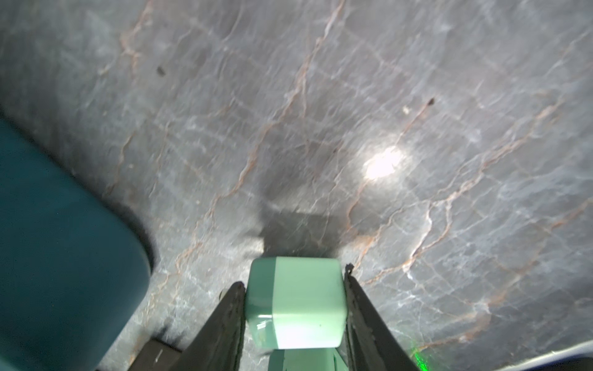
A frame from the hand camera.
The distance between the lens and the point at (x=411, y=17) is 2.9in.
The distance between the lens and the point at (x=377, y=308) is 5.0in.
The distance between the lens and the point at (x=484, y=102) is 3.2in.
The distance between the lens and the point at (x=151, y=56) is 3.5in.
